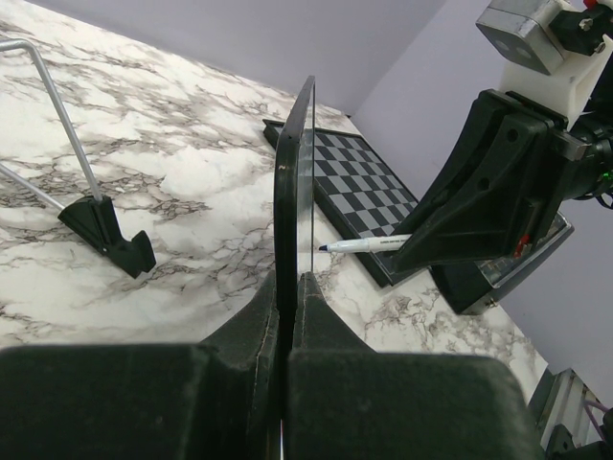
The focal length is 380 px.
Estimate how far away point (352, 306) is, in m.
0.44
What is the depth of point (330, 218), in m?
0.54
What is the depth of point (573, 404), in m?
0.63
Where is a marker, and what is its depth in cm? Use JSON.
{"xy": [377, 243], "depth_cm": 25.2}
